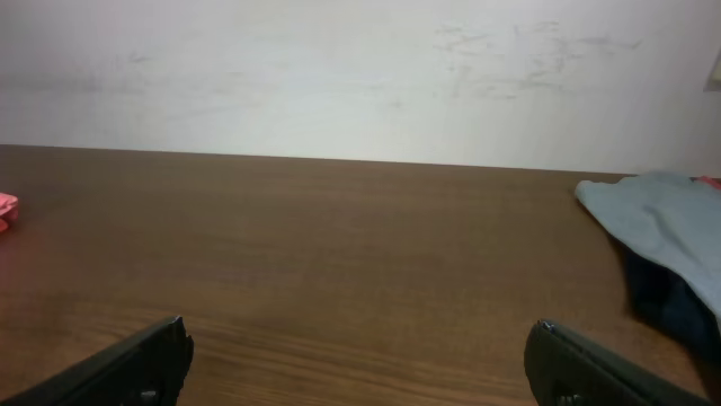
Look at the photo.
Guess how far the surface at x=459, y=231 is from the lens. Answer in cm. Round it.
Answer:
44 centimetres
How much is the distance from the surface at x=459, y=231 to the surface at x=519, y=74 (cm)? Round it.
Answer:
26 centimetres
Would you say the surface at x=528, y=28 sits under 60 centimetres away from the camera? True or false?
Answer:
true
